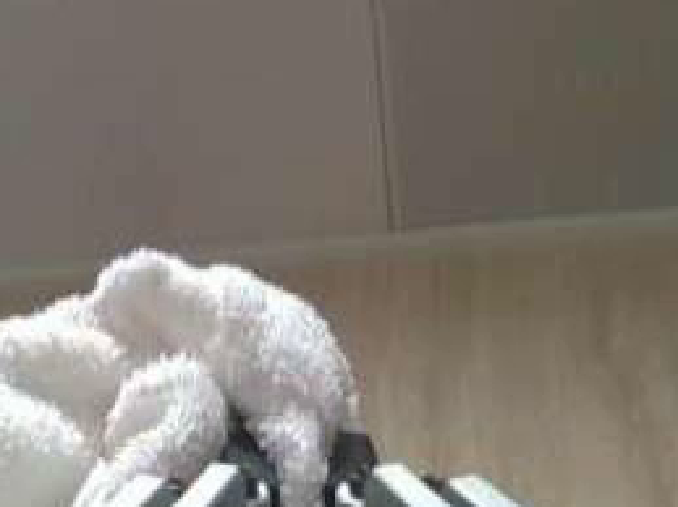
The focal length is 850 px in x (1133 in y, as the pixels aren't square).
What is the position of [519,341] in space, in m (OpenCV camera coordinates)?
(0.154, 0.055, 0.766)

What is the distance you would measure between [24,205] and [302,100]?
35.0 cm

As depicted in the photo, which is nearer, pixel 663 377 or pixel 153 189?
pixel 663 377

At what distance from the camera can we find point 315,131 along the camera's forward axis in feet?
2.917

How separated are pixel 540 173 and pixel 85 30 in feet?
1.605

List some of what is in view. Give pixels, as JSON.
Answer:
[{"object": "towel", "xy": [163, 351]}]

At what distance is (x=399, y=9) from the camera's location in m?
0.833

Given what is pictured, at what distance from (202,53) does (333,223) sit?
194 mm

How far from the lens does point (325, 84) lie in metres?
0.873

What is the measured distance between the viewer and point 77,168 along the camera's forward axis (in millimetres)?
945

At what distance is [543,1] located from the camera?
2.625 ft

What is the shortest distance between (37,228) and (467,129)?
0.500 meters

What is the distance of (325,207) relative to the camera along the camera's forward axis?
0.911 meters

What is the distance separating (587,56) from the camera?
2.653 ft

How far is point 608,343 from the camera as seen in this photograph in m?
0.742

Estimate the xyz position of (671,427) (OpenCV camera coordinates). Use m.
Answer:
(0.235, 0.092, 0.643)
